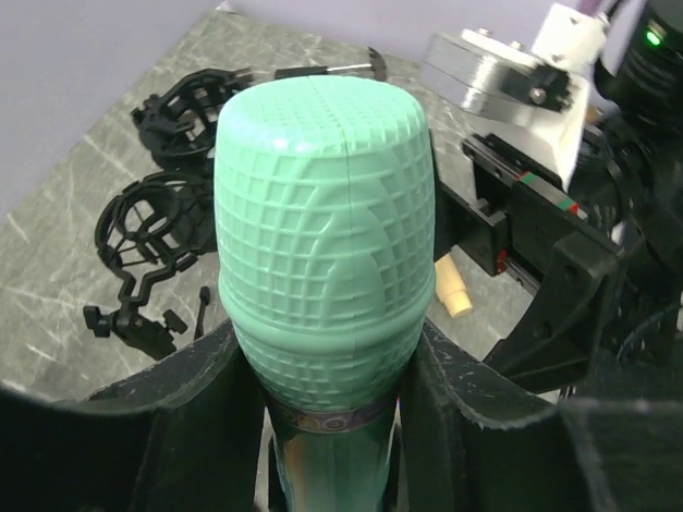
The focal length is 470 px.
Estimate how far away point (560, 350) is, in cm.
22.2
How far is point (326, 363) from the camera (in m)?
0.088
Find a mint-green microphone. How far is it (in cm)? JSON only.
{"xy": [325, 177], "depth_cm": 6.7}
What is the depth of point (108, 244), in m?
0.356
